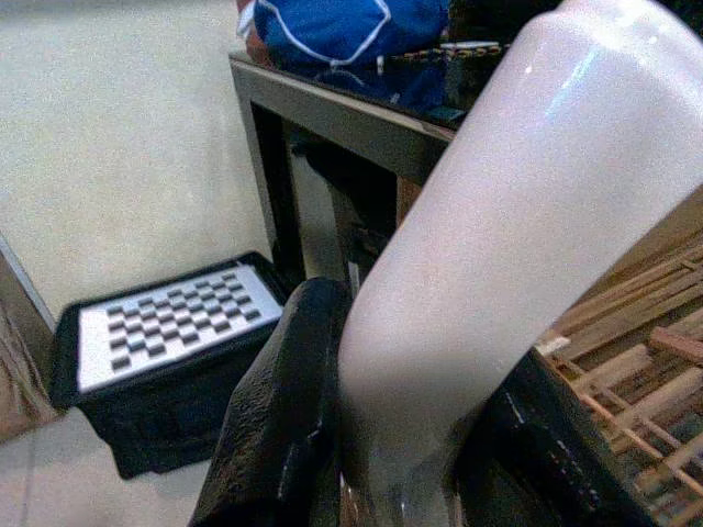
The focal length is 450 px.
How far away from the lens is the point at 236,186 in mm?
1079

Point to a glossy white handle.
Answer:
(494, 242)

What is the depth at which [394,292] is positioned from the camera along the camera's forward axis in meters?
0.062

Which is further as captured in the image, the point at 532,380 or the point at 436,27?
the point at 436,27

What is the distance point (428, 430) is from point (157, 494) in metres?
1.005

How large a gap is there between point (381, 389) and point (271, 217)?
3.327 ft

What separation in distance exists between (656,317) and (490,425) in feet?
1.856

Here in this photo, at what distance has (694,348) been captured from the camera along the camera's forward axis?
448 millimetres

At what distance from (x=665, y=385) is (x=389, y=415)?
50.9 centimetres

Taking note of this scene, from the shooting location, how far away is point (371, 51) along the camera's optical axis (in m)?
0.619

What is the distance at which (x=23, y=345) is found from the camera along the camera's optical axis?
95.5 cm

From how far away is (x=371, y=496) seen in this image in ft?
0.240

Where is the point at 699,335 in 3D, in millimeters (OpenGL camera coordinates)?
(395, -87, -502)

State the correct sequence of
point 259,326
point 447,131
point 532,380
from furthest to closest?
point 259,326
point 447,131
point 532,380

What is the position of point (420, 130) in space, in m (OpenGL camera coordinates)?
(0.066, 0.121, -0.420)

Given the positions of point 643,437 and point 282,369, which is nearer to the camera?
point 282,369

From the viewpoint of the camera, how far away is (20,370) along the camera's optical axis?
0.950 meters

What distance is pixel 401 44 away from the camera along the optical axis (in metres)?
0.633
